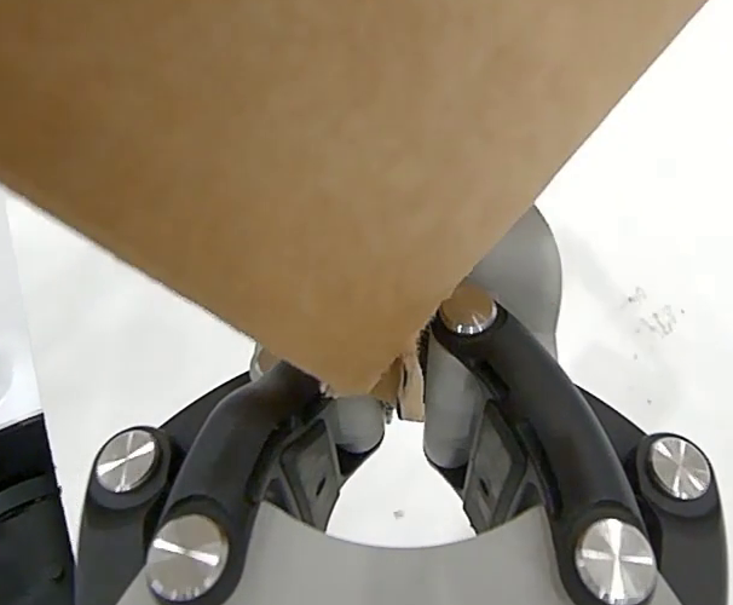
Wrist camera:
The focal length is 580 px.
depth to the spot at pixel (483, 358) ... 8 centimeters
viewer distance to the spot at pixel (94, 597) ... 7 centimeters
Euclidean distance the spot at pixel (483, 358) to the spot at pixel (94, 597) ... 5 centimeters
